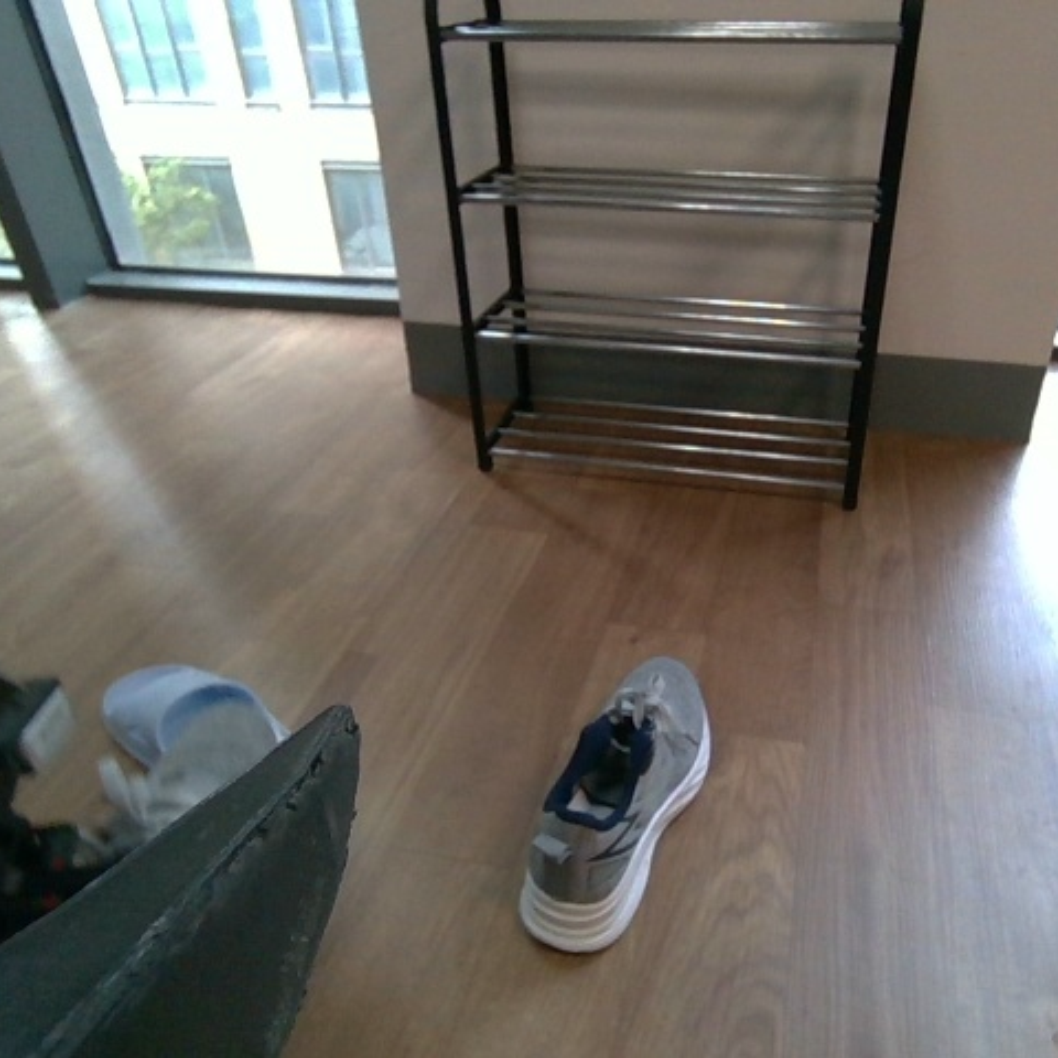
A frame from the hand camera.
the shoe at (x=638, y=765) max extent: 233mm.
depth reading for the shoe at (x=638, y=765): 607mm.
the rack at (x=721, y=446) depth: 1261mm.
